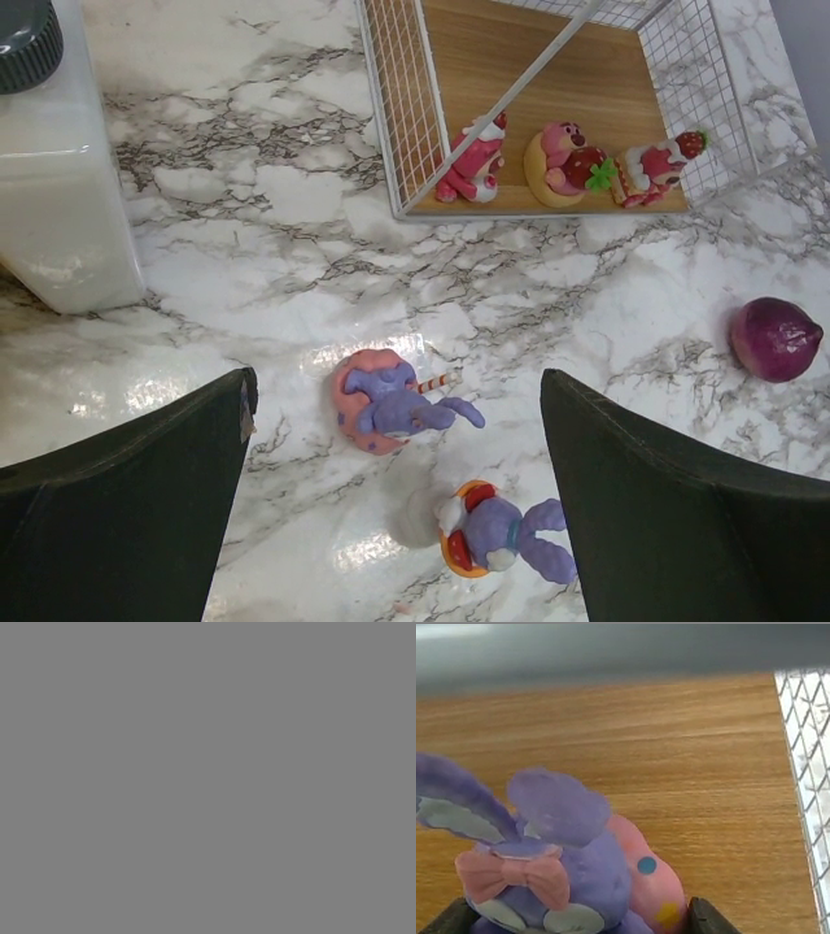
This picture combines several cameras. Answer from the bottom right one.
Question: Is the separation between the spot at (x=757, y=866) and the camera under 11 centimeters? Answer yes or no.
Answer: No

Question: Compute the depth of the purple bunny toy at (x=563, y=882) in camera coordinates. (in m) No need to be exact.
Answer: About 0.11 meters

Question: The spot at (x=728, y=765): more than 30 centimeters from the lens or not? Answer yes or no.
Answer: No

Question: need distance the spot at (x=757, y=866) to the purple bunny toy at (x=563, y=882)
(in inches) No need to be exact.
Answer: About 3 inches

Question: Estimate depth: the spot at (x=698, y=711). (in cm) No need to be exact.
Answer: About 21 centimeters

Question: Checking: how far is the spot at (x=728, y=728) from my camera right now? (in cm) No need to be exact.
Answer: About 20 centimeters

